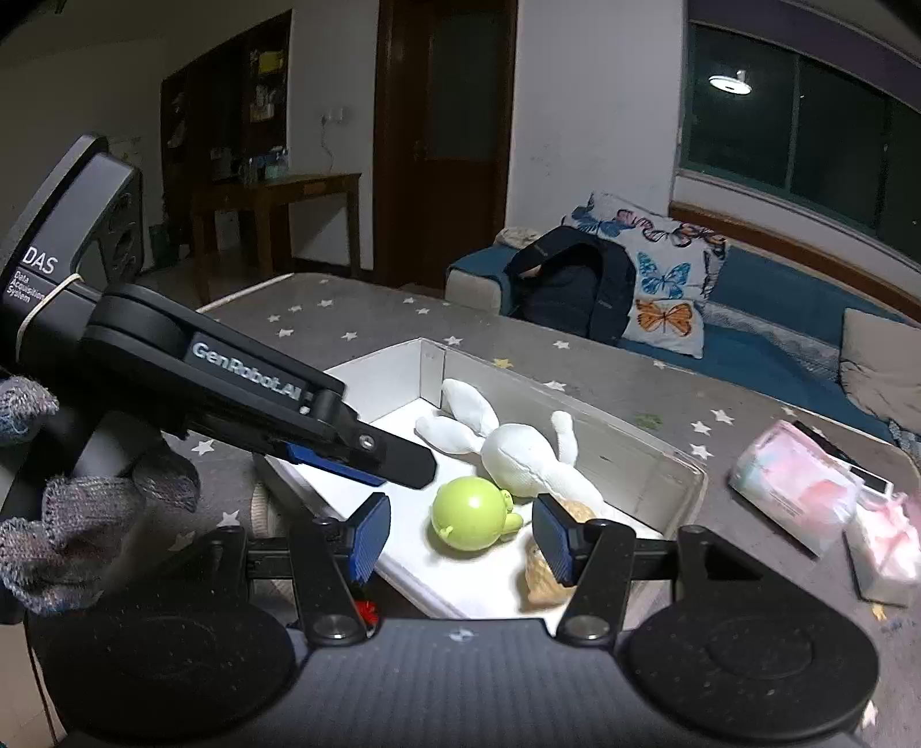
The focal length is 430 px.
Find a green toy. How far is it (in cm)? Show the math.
Location: (471, 512)
Edges: (436, 532), (508, 493)
Span in pixels = √((508 − 436)² + (532 − 493)²) = 82 px
True span ≈ 5.3 cm
Depth = focal length × true span / span in pixels = 430 × 5.3 / 82 = 27.8 cm
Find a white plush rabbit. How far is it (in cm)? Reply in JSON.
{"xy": [519, 461], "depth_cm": 30.0}
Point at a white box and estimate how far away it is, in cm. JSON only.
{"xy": [650, 484], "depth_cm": 28.7}
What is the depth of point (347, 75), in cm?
199.4
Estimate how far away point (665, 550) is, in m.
0.085
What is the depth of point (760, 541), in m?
0.284
